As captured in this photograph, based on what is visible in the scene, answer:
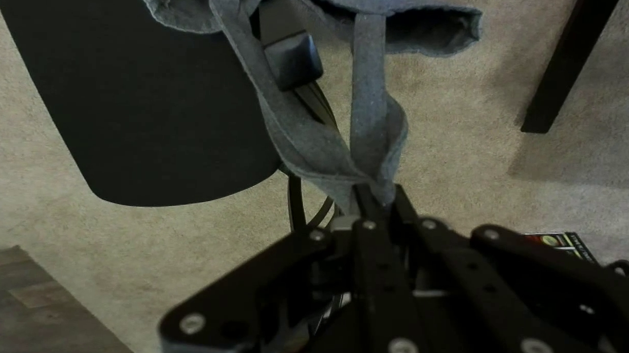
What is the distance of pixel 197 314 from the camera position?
0.087 meters

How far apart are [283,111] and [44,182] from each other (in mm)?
1573

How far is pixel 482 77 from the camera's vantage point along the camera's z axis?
3.571 ft

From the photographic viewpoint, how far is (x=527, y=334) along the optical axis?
7.3cm

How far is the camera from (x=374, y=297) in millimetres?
86

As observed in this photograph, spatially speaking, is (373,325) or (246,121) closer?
(373,325)

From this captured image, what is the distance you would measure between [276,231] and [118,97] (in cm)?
93.4

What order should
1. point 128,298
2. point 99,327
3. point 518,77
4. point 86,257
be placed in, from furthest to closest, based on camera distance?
point 99,327, point 128,298, point 86,257, point 518,77

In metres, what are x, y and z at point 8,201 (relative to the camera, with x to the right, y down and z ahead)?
(-1.196, 0.100, 1.468)

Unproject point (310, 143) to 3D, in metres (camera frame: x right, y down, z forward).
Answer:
(-0.002, -0.015, 0.177)

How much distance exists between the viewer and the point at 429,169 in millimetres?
1282

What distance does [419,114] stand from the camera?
3.821ft

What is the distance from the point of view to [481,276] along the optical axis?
3.70 inches

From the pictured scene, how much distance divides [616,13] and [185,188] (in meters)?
1.147

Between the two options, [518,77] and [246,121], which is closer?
[246,121]

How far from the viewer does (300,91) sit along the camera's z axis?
19.2 centimetres

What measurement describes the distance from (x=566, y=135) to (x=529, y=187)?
0.213 meters

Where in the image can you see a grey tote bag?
[369, 88]

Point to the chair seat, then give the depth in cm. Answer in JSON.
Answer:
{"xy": [135, 119], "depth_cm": 67.3}
